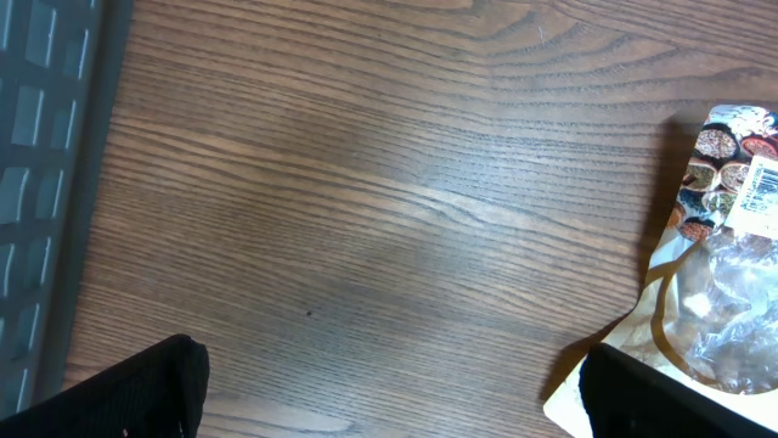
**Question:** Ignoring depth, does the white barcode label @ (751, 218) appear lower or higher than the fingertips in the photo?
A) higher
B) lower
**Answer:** A)

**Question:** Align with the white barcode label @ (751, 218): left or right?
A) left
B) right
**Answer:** B)

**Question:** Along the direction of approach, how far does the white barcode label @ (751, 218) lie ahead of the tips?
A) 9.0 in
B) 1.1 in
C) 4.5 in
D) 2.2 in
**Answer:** C)

